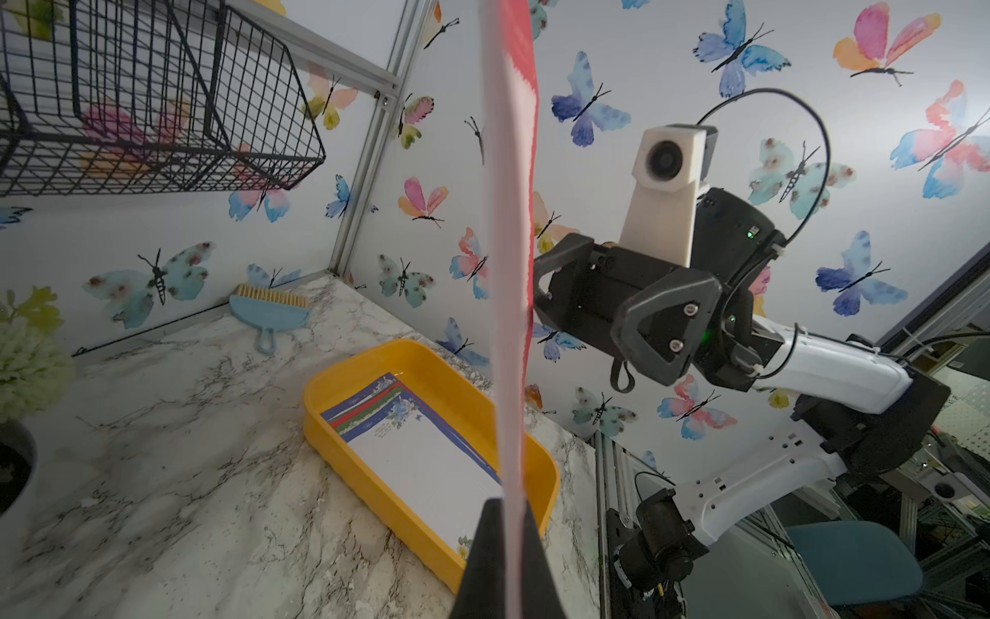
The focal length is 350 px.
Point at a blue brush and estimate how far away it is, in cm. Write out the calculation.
Location: (273, 310)
Edges: (245, 283), (287, 329)
Span in the image = sqrt((287 - 245)^2 + (329 - 283)^2) = 62 px
True span: about 11.1 cm
Distance = focal length * true span / span in the image = 350 * 11.1 / 62 = 62.7 cm
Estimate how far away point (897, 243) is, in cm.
57.7
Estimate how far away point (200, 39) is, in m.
0.354
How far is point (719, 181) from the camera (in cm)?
60.9
